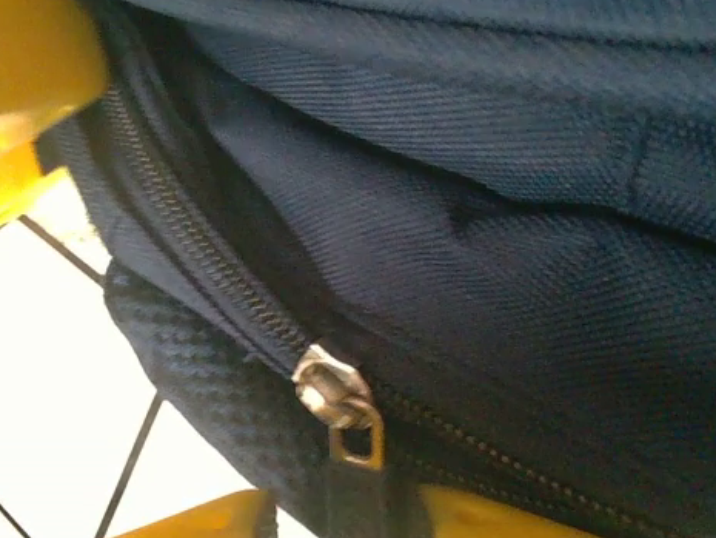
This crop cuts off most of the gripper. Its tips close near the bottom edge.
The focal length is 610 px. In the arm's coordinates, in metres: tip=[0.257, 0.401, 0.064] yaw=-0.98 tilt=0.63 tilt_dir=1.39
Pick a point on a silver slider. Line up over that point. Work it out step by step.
Silver slider: at (333, 383)
Going straight down, the gripper lands at: (342, 519)
Gap right in the picture ≈ 0.001 m
Gap up in the picture ≈ 0.022 m
Picture right, in the arm's axes = (cos(yaw), sin(yaw)) = (cos(-0.98), sin(-0.98)) = (0.557, -0.830)
Picture up, in the arm's axes = (-sin(yaw), cos(yaw)) = (0.830, 0.557)
Move = gap right × picture right + gap up × picture up = 0.001 × (0.557, -0.830) + 0.022 × (0.830, 0.557) = (0.019, 0.011) m
Target = tip + move = (0.257, 0.401) + (0.019, 0.011) = (0.276, 0.412) m
Length of the move = √(0.019² + 0.011²) = 0.022 m
Already lined up (within 0.02 m)? 0.022 ≥ 0.02, so no
